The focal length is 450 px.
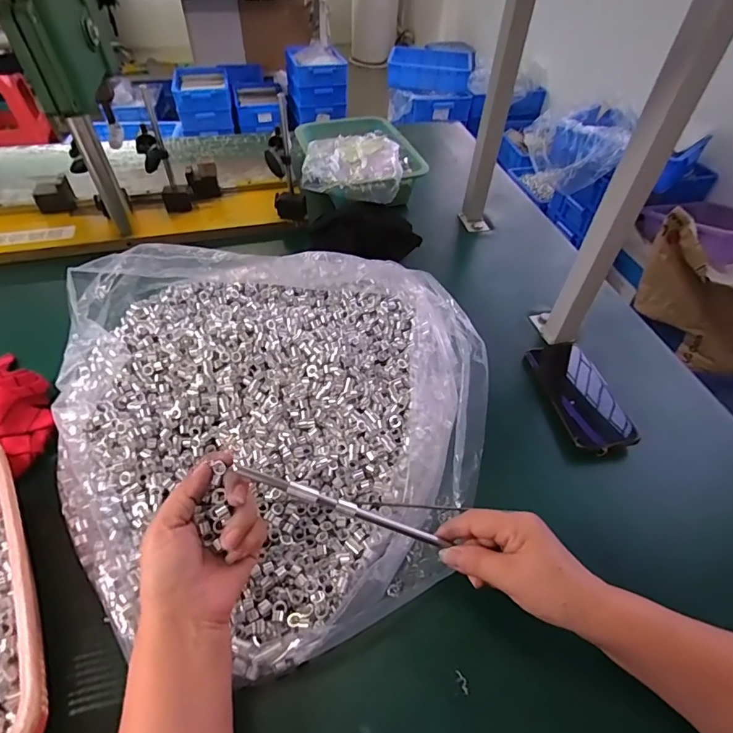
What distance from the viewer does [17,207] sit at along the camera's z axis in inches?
29.94

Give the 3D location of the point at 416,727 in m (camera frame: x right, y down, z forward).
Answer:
(0.038, 0.273, 0.343)

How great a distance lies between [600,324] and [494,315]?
0.463ft

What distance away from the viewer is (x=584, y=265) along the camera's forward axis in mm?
524

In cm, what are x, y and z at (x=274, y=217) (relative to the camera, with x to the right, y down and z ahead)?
(-15.8, -25.6, 77.6)

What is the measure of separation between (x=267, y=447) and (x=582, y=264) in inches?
16.30

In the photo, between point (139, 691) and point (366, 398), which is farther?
point (366, 398)

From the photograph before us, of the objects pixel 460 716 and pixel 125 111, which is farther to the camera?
pixel 125 111

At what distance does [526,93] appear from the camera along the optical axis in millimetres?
1971

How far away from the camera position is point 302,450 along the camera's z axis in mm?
480

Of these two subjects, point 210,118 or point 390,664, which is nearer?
point 390,664

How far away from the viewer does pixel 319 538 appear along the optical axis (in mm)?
424

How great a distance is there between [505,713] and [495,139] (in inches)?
28.04

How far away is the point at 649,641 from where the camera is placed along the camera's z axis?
327mm

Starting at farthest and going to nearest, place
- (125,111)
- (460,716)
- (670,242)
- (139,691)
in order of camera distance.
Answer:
(125,111), (670,242), (460,716), (139,691)

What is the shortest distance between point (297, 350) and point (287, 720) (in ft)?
1.106

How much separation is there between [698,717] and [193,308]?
1.986 ft

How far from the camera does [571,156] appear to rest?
1.351m

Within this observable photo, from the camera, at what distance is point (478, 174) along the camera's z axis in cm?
74.6

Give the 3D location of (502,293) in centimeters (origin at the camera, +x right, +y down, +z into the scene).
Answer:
(21.3, -11.5, 71.2)

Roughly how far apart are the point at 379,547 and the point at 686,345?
1364 mm

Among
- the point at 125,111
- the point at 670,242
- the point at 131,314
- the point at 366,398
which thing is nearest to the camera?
the point at 366,398

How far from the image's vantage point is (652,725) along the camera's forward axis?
0.338 metres
